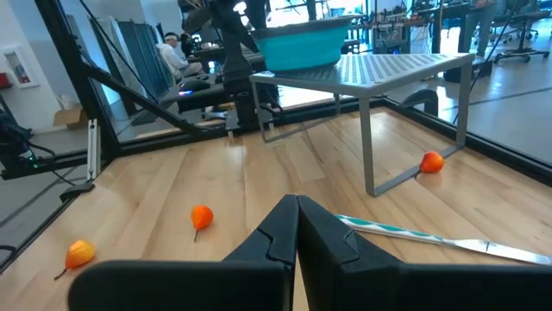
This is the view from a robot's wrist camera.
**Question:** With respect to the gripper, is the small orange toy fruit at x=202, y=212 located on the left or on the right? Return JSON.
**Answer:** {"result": "left"}

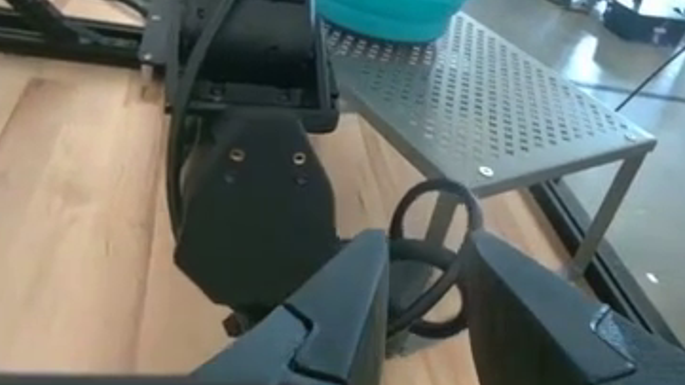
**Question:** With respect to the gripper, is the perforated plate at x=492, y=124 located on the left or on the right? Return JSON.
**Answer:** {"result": "right"}

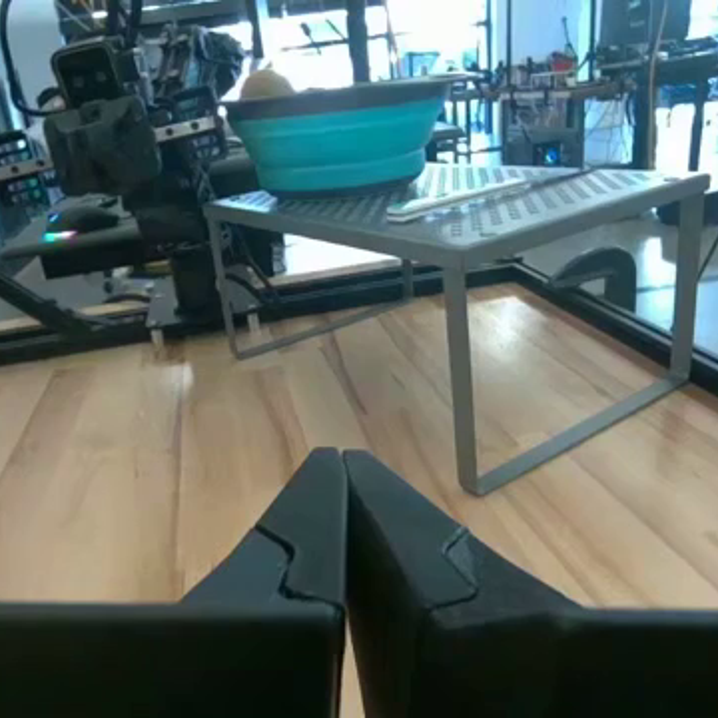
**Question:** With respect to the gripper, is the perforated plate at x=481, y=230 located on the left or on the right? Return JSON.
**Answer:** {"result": "right"}

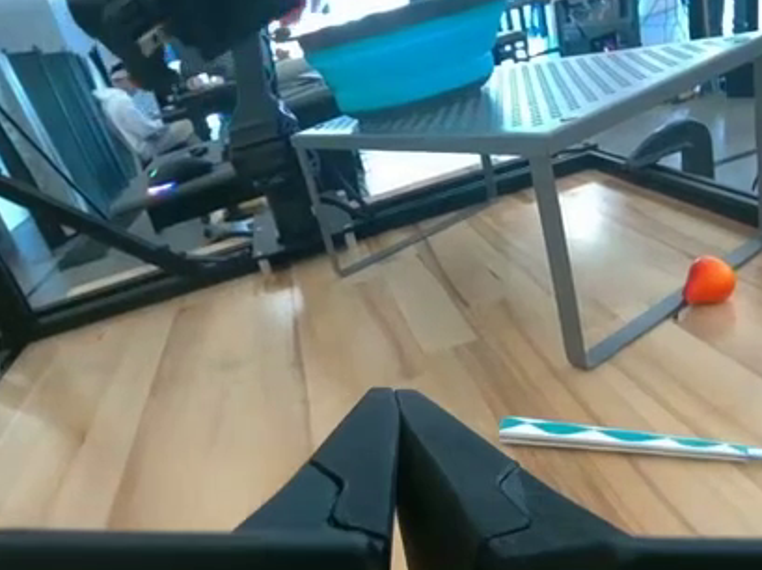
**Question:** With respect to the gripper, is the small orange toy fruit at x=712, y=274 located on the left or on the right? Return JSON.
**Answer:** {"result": "right"}

